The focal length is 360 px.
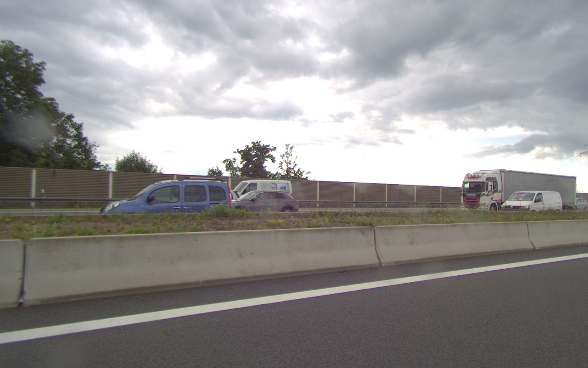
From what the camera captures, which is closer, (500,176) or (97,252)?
(97,252)

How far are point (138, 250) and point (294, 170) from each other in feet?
121

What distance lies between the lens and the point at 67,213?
863 cm

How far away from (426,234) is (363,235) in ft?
6.25

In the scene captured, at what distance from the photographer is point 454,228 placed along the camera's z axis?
8.98m

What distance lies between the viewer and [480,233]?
9.46 meters

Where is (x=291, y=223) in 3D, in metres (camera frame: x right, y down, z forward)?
(-0.06, 0.88, 8.26)

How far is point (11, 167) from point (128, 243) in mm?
28030

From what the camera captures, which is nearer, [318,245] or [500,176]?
[318,245]

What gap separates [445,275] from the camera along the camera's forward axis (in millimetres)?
6617

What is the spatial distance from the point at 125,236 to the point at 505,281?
631cm

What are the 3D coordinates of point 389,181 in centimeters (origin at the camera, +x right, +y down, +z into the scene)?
(1195, -29, 4439)

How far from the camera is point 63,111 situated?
36.6m

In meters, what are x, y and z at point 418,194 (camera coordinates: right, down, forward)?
(16.56, 1.37, 46.77)

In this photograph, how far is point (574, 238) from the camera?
11.6 m

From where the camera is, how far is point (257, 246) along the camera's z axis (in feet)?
20.9

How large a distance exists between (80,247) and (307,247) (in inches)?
146

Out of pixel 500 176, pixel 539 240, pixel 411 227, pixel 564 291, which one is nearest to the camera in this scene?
pixel 564 291

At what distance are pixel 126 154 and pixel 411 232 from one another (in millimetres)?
31586

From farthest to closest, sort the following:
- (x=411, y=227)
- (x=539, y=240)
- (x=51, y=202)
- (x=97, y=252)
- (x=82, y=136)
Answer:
(x=82, y=136) → (x=51, y=202) → (x=539, y=240) → (x=411, y=227) → (x=97, y=252)

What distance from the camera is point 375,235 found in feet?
25.2

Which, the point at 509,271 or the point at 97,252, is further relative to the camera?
the point at 509,271

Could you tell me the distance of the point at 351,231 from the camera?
7400mm
